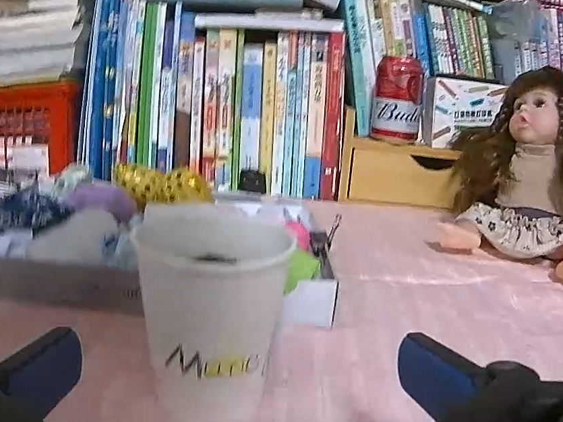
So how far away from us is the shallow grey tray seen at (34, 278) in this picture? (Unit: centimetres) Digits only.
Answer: 31.5
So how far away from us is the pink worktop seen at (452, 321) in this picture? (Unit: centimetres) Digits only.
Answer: 34.1
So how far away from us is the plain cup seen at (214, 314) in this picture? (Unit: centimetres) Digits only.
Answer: 20.0
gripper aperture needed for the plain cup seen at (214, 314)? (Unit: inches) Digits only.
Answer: 2.4
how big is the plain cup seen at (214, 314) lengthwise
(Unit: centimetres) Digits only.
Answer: 10.8
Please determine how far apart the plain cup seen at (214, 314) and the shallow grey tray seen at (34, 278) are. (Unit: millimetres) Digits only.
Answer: 173
